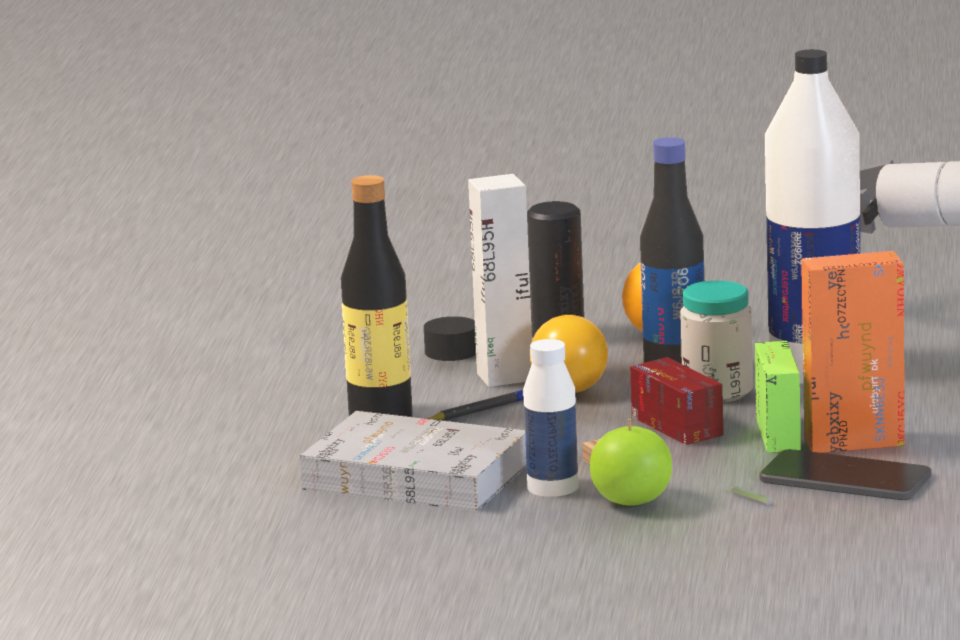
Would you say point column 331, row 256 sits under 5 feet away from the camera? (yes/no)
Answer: No
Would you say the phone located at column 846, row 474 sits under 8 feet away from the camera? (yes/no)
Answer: No
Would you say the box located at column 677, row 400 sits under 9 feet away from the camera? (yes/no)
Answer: No
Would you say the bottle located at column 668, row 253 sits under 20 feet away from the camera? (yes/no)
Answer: Yes
